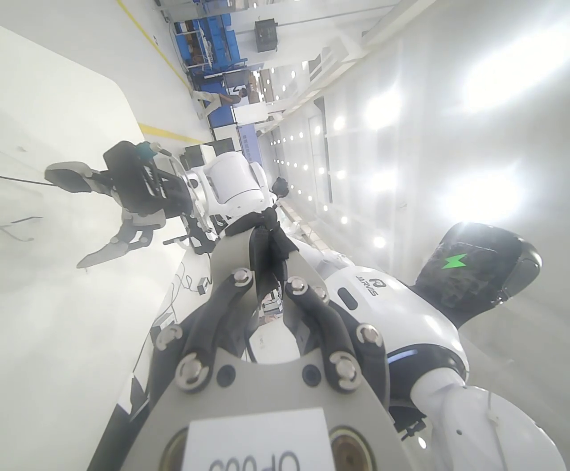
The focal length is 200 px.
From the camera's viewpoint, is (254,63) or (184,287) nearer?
(184,287)

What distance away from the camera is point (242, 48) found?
4.75 m

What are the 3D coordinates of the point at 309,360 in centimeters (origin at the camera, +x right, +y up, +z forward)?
(1.2, -4.1, 6.5)

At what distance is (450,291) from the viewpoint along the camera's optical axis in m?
0.46

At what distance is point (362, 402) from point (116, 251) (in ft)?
1.03

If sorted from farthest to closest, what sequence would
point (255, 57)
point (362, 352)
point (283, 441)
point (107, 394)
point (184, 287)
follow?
point (255, 57) > point (184, 287) > point (107, 394) > point (362, 352) > point (283, 441)

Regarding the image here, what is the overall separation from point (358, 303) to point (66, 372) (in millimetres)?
508

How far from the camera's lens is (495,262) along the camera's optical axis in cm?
43.0

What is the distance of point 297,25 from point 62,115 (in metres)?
5.96

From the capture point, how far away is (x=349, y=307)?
43.9 centimetres

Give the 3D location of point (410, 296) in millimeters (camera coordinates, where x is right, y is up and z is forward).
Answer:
(301, -138, 437)

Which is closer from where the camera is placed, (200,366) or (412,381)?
(200,366)

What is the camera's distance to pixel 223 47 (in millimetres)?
4682

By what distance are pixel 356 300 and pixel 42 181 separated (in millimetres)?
621

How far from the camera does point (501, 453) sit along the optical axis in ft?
0.83

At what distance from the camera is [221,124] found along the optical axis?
5.80 meters

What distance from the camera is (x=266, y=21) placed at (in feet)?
14.23

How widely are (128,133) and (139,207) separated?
59.9 centimetres

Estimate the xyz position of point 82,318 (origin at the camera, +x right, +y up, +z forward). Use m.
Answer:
(-0.321, -0.142, 0.334)

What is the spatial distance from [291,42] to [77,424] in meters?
6.49

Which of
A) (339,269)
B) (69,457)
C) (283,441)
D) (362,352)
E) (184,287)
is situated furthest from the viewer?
(184,287)

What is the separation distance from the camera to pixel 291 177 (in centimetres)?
735.6

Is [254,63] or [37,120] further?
[254,63]
